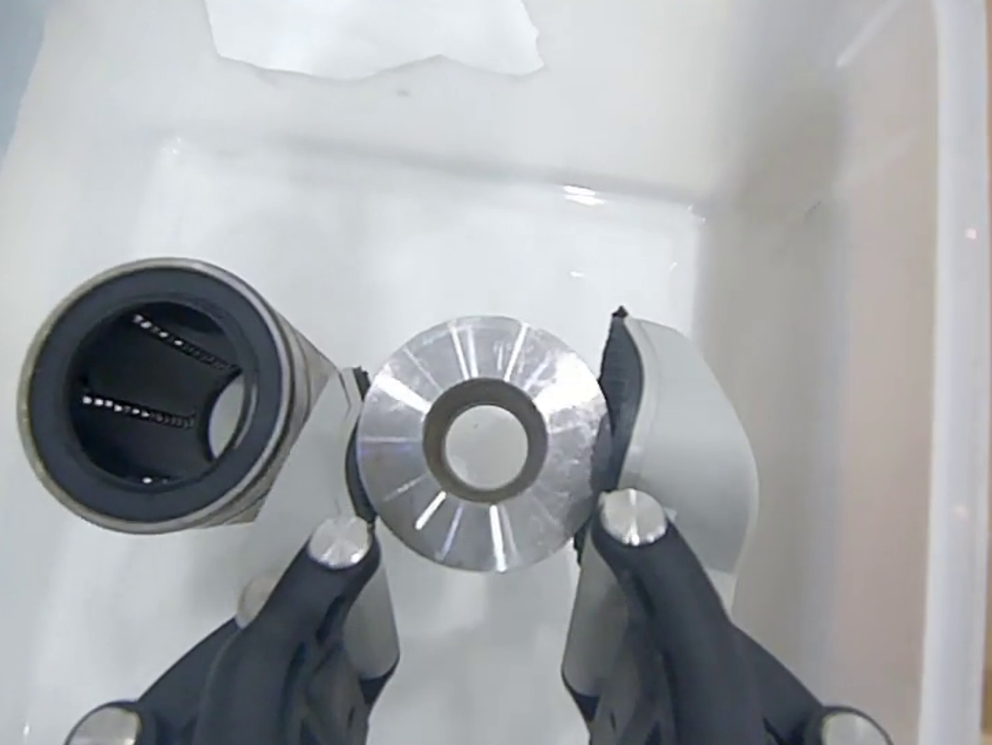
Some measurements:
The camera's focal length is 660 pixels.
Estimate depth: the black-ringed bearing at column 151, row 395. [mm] 145 mm
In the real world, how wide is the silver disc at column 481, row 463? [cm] 3.9 cm
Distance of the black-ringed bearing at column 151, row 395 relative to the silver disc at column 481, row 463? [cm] 8.4 cm
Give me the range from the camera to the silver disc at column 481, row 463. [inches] 4.3 in
